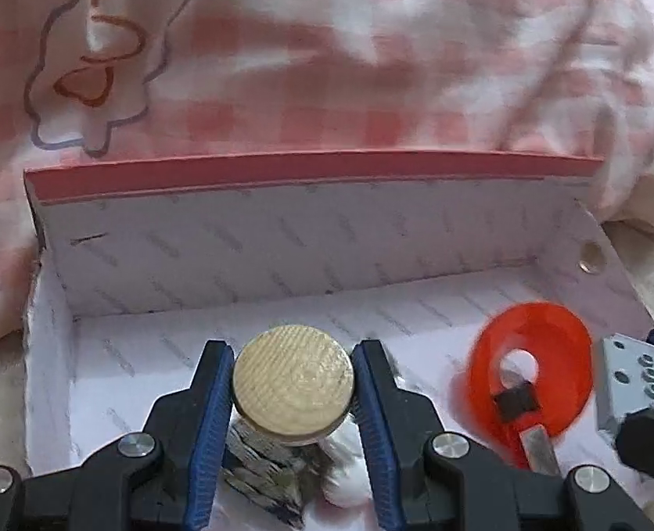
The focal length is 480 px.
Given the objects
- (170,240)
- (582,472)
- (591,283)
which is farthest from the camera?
(591,283)

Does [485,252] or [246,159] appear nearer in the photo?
[246,159]

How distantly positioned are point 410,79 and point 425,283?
0.375 ft

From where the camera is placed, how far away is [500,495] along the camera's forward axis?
0.069 m

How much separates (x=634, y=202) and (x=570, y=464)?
0.197 m

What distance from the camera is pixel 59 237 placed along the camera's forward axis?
16.0cm

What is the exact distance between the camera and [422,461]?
0.080 metres

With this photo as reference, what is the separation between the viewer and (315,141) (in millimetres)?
193

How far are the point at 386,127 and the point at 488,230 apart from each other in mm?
86

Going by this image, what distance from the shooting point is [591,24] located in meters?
0.227

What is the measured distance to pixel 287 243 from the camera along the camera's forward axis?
20.6cm

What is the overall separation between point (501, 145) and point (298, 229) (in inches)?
4.30

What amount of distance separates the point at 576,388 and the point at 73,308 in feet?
0.794

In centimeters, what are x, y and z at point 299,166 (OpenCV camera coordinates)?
(-1.0, -3.6, 17.1)

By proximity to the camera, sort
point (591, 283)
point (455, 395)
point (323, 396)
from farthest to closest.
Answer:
point (591, 283) > point (455, 395) > point (323, 396)

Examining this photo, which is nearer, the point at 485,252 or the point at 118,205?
the point at 118,205

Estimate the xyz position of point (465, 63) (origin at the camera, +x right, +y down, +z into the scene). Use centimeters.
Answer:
(6.8, -9.5, 20.8)

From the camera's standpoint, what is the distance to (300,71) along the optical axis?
0.175 metres

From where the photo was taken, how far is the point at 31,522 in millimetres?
63

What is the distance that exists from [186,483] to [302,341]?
53 mm

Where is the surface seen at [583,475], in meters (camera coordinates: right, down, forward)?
(0.046, 0.038, 0.071)

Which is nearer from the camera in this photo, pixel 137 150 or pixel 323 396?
pixel 323 396

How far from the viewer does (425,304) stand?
0.830ft
